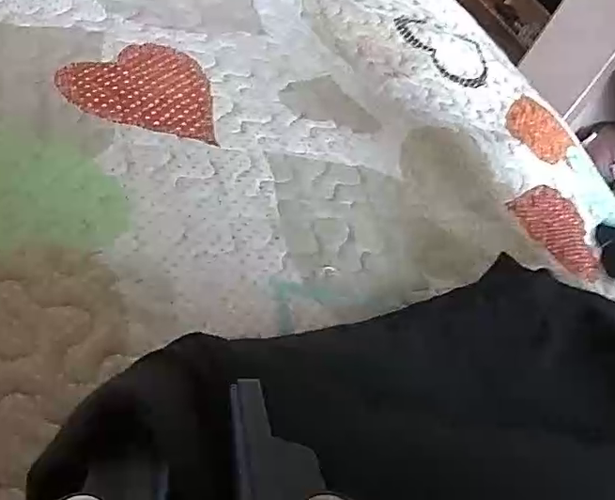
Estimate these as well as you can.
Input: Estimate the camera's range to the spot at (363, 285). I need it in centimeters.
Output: ~28.6 centimeters.
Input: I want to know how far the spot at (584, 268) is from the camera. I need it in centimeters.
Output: ~39.7 centimeters.
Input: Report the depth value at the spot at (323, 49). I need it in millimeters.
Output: ~427 millimeters.
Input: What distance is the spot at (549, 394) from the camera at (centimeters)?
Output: ~27.7 centimeters.
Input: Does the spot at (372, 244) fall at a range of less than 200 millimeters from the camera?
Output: Nope.
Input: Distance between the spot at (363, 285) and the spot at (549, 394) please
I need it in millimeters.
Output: ~115 millimeters.
